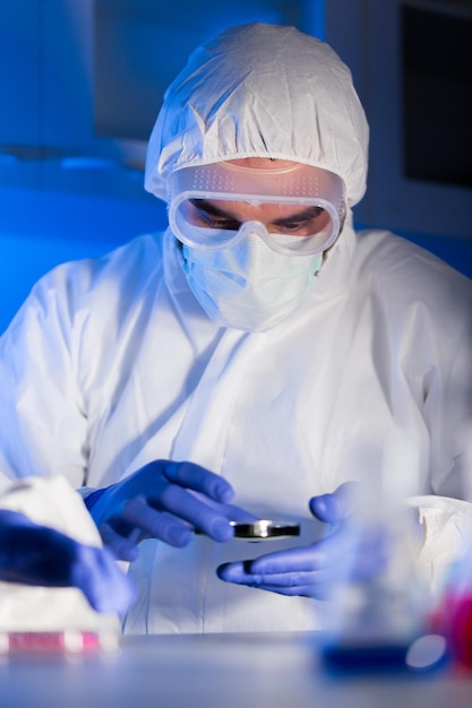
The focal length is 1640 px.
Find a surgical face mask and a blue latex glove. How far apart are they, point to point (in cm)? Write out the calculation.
Surgical face mask: pixel (249, 283), depth ≈ 179.6 cm
Blue latex glove: pixel (315, 555), depth ≈ 159.2 cm
Offset in the image plane ≈ 28.1 cm
Depth offset = 179.6 − 159.2 = 20.4 cm
Straight-line distance = √(offset in the image plane² + depth offset²) = √(28.1² + 20.4²) = 34.7 cm
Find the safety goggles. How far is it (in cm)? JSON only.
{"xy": [257, 207], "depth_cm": 179.1}
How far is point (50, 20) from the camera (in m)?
2.159
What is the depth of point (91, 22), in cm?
217.1
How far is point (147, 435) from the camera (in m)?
1.884
